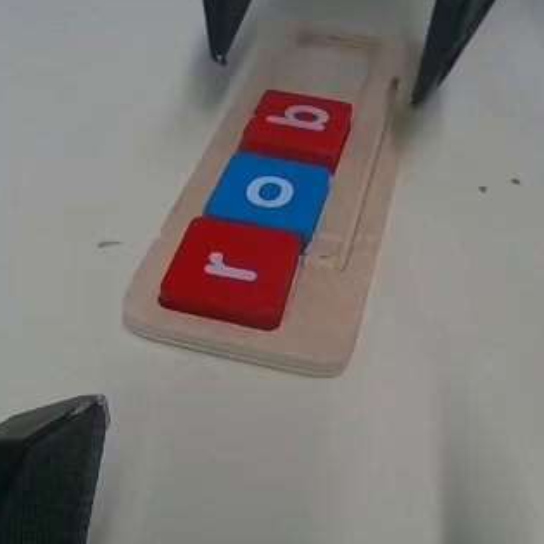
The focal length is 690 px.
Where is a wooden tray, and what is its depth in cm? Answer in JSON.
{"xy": [363, 71], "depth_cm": 26.1}
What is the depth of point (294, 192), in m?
0.204
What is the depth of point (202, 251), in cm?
18.6
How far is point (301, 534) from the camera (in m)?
0.151
